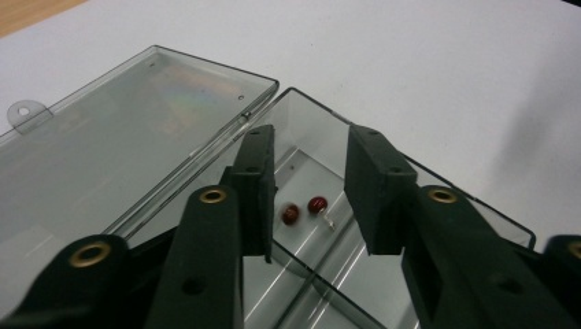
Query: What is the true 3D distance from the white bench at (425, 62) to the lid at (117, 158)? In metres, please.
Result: 0.231
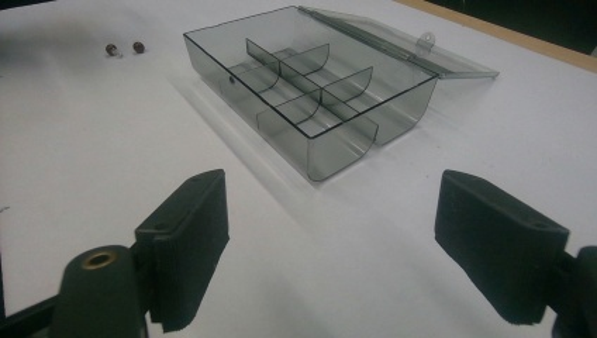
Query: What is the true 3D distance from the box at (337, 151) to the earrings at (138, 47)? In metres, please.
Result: 0.277
